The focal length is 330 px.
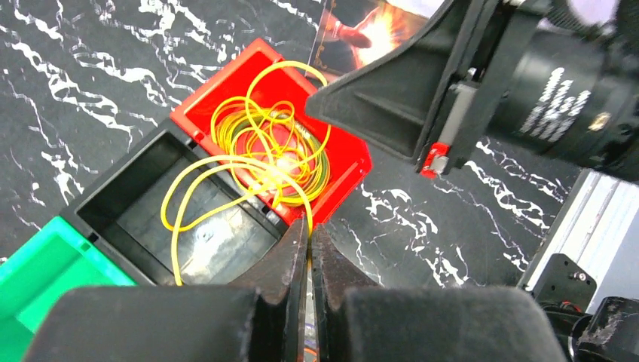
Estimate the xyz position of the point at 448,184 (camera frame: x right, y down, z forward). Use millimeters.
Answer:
(177, 0, 426)

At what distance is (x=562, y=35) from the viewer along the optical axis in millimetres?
143

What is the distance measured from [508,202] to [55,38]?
23.37 inches

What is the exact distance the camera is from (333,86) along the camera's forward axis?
0.20 m

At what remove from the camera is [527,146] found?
162 mm

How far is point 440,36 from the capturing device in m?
0.16

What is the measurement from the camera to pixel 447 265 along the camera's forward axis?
1.329 ft

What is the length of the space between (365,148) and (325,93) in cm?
15.5

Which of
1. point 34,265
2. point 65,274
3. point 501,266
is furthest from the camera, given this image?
point 501,266

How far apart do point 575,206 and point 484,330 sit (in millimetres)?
557

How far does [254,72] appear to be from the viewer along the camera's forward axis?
342mm

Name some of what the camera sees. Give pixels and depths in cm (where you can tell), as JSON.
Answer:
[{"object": "red bin", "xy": [349, 154], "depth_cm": 37.1}, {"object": "yellow cable", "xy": [226, 164]}, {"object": "black bin", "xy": [113, 203], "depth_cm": 30.8}]

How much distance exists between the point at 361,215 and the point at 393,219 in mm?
42

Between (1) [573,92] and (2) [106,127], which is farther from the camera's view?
(2) [106,127]

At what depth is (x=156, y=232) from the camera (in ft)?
1.13

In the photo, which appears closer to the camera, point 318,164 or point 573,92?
point 573,92

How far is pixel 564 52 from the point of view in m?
0.14

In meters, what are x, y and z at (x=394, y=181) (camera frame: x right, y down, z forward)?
(0.102, -0.004, 0.412)
